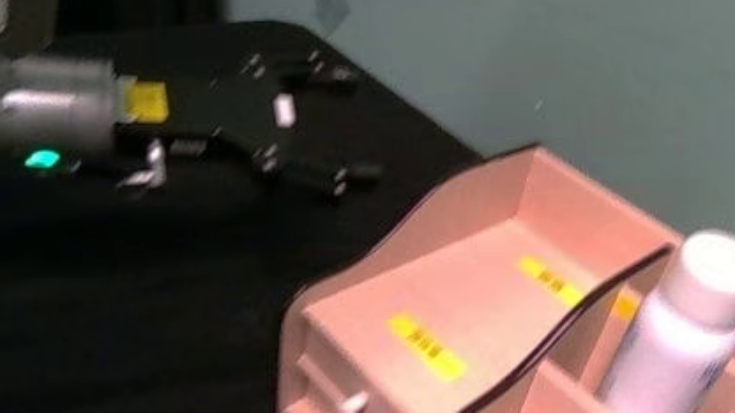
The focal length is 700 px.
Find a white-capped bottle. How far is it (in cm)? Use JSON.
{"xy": [679, 343], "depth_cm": 28.4}
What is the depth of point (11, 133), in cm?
34.2
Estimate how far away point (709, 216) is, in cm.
54.6
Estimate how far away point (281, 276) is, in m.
0.503
